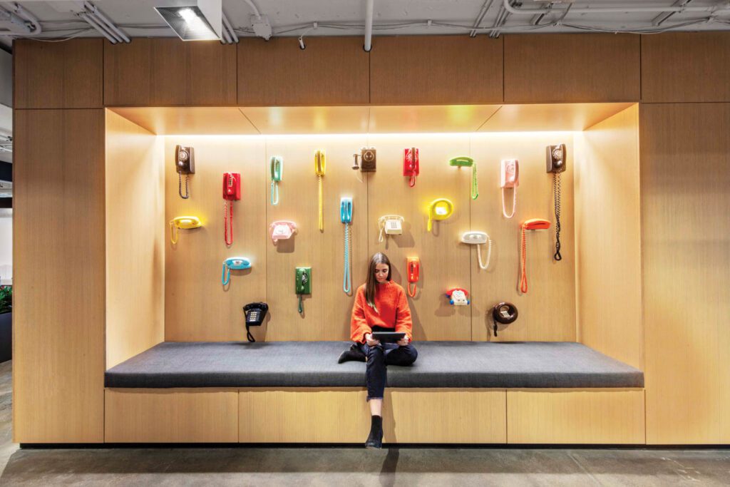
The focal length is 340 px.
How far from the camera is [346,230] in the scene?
318cm

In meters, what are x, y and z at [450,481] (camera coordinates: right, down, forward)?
(0.55, 1.51, 2.13)

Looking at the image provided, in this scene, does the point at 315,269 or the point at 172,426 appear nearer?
the point at 172,426

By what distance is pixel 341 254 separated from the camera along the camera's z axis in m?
3.21

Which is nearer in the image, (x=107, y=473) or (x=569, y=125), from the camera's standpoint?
(x=107, y=473)

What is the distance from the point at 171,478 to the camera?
218 cm

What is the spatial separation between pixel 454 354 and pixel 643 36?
9.30ft

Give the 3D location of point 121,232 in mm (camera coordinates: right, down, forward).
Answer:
(-1972, -92, 2717)

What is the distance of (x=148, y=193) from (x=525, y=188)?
3.51m

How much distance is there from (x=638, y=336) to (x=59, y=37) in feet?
16.0

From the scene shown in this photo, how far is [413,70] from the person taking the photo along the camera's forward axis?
101 inches

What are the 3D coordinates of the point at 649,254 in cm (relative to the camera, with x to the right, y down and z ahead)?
(211, 8, 249)

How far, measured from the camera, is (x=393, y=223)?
10.1 ft

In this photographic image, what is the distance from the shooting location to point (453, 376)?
242 cm

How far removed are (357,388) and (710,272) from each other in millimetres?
2728

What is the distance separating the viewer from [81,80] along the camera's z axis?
257 cm

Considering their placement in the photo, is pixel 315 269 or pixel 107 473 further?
pixel 315 269

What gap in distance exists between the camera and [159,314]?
316cm

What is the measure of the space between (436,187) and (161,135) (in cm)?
269

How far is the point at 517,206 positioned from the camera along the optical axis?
3.22m

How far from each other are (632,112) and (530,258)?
4.55 feet
